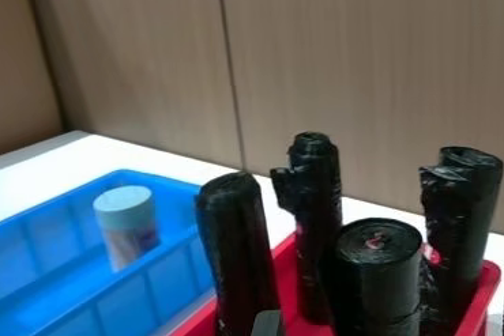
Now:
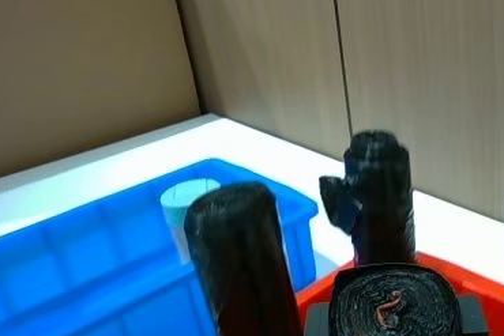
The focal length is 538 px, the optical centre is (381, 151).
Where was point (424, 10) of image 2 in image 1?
[312, 35]
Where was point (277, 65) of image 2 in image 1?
[160, 82]
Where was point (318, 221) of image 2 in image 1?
hidden
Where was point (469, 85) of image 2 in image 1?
[352, 95]
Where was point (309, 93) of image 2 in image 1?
[197, 107]
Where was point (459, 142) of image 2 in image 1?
[345, 143]
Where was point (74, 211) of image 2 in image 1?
out of view
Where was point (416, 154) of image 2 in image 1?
hidden
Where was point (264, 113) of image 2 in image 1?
[144, 128]
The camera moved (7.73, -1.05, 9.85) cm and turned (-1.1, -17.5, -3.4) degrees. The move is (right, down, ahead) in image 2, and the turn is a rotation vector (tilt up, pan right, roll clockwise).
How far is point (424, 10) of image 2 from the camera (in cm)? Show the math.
Same point in image 1: (312, 35)
Lens distortion: small
Without the rotation = (312, 35) rotated by (1.1, 17.5, 3.4) degrees = (485, 24)
Disparity in x = 485 − 424 = 61 px
Pixels from centre = 485 − 381 = 104 px
Depth = (focal length × move right − pixels from centre × move ahead) / disparity = (538 × 7.73 − 104 × 9.85) / 61 = (4158.74 − 1024.4) / 61 = 3134.34 / 61 = 51.4 cm
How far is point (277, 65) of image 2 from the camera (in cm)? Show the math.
Same point in image 1: (160, 82)
Lens distortion: small
Without the rotation = (160, 82) rotated by (1.1, 17.5, 3.4) degrees = (339, 69)
Disparity in x = 339 − 277 = 62 px
Pixels from centre = 339 − 381 = -42 px
Depth = (focal length × move right − pixels from centre × move ahead) / disparity = (538 × 7.73 − (-42) × 9.85) / 62 = (4158.74 − (-413.7)) / 62 = 4572.44 / 62 = 73.7 cm
